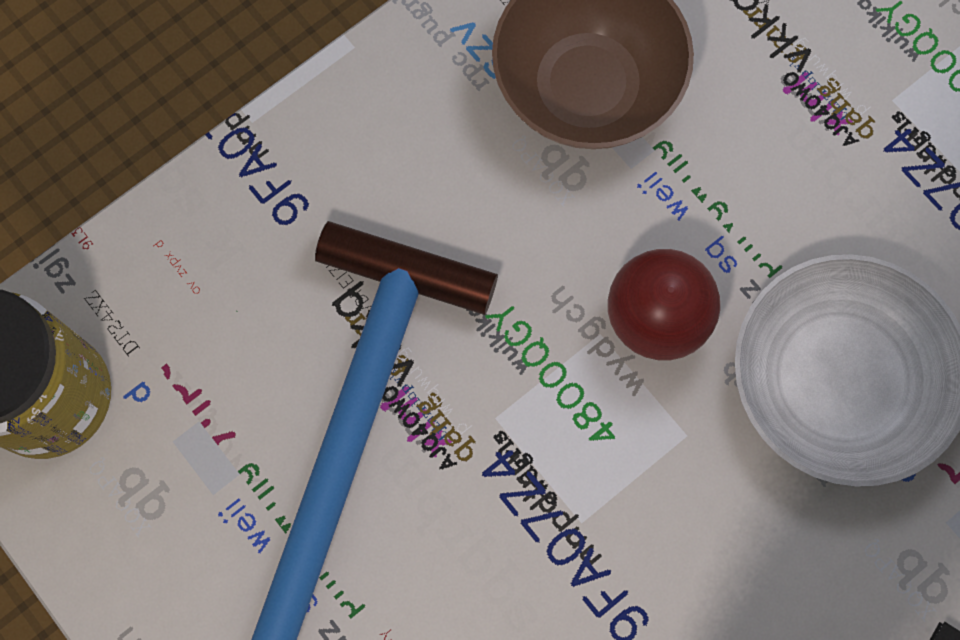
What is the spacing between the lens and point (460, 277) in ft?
2.680

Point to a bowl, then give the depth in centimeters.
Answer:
(593,67), 87.4 centimeters

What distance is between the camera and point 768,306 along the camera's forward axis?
818 millimetres

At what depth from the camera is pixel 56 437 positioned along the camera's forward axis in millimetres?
774

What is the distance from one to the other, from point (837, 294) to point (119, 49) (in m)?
1.110

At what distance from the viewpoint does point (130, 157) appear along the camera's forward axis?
5.336 feet

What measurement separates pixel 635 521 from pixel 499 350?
0.434 feet

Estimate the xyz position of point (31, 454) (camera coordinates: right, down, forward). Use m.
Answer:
(-0.264, 0.079, 0.795)

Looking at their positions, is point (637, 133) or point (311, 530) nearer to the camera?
point (311, 530)

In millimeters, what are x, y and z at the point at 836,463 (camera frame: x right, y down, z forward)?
(211, 85, 800)

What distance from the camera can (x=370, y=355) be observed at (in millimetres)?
806

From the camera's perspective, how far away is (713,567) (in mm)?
800

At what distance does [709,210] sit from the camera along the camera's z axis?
854 millimetres

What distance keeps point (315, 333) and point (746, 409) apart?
265mm

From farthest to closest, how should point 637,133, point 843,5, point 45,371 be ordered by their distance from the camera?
point 843,5
point 637,133
point 45,371

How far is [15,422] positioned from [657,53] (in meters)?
0.449

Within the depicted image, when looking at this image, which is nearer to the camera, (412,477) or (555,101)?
(412,477)

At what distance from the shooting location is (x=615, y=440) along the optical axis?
2.686 feet
